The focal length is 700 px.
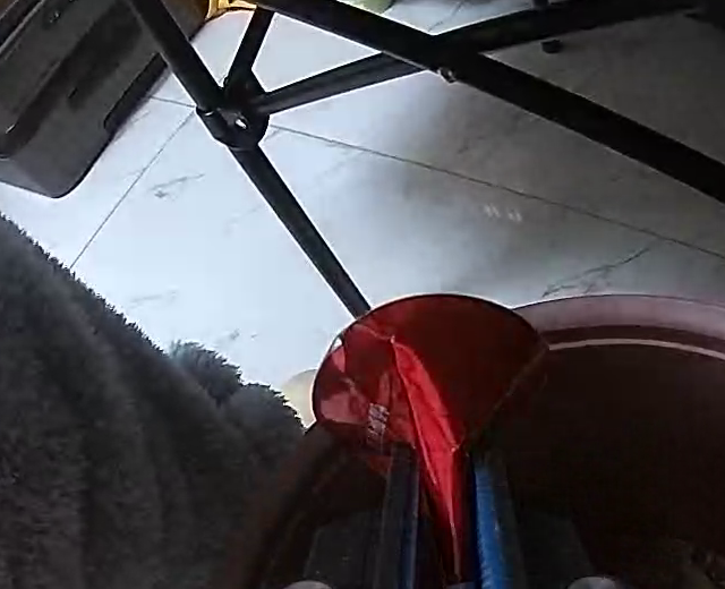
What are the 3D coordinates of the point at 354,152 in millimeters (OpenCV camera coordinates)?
(-12, -172, 834)

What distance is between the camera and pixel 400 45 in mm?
268

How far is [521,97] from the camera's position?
25.8cm

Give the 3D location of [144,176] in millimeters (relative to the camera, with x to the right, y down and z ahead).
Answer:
(-324, -172, 987)

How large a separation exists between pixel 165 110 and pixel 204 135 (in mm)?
132

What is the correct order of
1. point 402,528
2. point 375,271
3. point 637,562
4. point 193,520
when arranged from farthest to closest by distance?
point 375,271, point 637,562, point 193,520, point 402,528

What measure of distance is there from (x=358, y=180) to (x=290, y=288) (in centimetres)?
15.2

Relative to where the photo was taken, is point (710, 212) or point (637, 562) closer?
point (637, 562)

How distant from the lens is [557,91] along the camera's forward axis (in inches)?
9.96

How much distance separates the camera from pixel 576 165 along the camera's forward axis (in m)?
0.693

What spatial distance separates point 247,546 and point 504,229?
20.01 inches

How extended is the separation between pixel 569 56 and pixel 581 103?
59.0cm

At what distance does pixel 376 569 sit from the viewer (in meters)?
0.085

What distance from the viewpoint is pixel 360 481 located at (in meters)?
0.260

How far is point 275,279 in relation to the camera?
77.7cm

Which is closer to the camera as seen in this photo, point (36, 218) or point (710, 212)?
point (710, 212)

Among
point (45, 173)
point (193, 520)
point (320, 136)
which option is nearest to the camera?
point (193, 520)

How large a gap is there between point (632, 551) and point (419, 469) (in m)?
0.311

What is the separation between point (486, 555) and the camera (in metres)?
0.085

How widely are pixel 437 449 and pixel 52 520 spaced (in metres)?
0.181

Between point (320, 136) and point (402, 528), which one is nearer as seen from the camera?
point (402, 528)

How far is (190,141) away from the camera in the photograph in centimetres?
98.0

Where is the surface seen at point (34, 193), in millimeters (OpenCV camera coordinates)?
(-579, -175, 1122)
